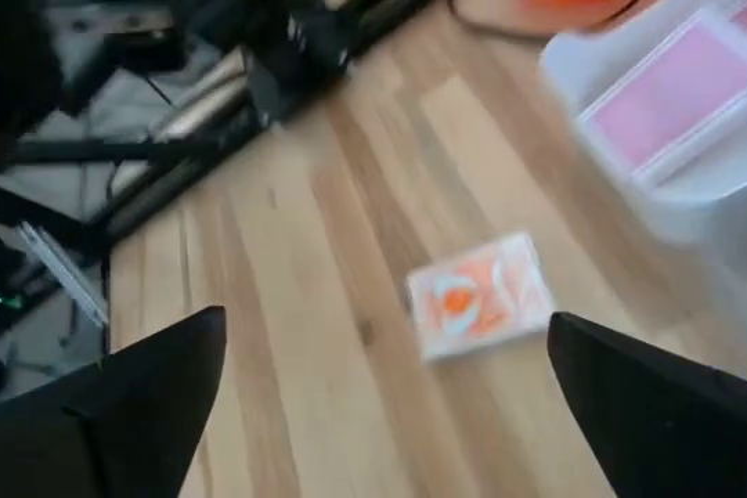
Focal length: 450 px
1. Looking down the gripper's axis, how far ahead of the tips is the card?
around 180 millimeters
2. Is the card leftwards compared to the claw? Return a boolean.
false
